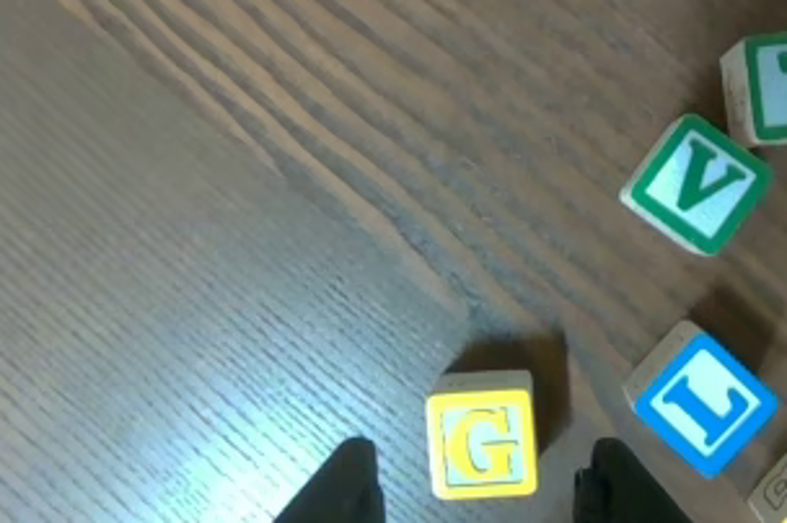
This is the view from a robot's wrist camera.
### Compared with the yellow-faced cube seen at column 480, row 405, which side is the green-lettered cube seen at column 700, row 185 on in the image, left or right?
Right.

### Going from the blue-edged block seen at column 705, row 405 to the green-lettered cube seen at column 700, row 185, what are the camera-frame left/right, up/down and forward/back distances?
0.001 m to the left, 0.062 m up, 0.002 m forward.

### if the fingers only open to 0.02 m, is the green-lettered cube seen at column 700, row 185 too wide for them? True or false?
True.

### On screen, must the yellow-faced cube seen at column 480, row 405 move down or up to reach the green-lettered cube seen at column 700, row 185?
Up.

